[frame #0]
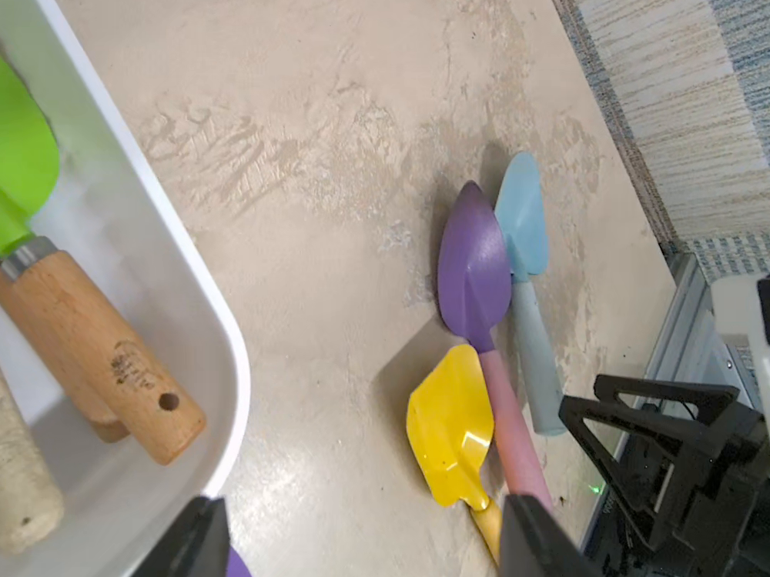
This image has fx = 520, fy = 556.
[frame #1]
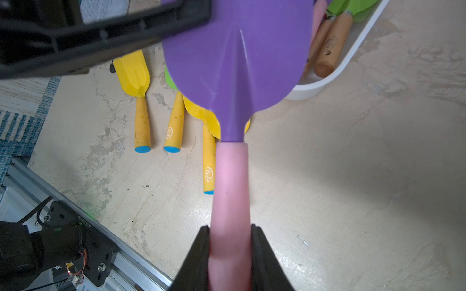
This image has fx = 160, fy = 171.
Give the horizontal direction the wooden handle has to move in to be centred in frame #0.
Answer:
right
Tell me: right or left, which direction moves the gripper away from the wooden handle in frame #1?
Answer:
left
